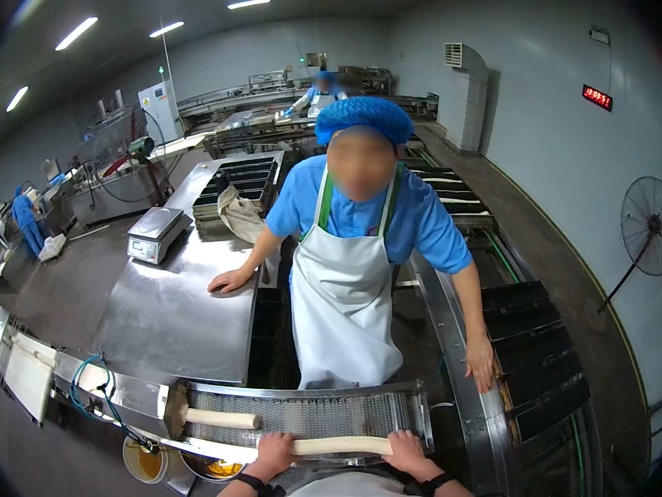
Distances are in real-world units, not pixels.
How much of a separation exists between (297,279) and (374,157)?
1.911 feet

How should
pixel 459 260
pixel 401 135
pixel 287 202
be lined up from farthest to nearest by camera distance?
pixel 287 202 > pixel 459 260 > pixel 401 135

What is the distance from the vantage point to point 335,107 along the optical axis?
456 mm

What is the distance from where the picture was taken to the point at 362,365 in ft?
2.71

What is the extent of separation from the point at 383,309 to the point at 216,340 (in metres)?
0.62

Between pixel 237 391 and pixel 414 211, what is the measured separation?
2.412ft

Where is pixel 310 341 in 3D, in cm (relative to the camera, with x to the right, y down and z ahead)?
(-7.1, 33.1, 86.3)

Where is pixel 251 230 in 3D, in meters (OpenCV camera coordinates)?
(-0.358, -0.084, 1.116)

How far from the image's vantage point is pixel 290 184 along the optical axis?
2.388ft

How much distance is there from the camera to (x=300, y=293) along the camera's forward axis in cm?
92.2

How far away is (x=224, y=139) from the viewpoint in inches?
110.60

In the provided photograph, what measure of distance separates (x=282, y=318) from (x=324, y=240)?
633mm

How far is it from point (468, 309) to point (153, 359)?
1.06 metres

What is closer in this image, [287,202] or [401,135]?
[401,135]

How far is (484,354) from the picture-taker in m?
0.58

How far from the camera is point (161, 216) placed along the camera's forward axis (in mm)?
1081

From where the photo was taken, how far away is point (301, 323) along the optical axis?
896 mm

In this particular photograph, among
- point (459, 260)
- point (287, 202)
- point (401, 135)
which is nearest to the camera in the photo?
point (401, 135)

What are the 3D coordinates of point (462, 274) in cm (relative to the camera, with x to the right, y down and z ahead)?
(38.8, 7.4, 67.4)

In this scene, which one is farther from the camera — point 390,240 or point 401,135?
point 390,240

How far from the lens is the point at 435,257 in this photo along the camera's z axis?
28.13 inches

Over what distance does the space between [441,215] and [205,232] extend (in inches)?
43.78
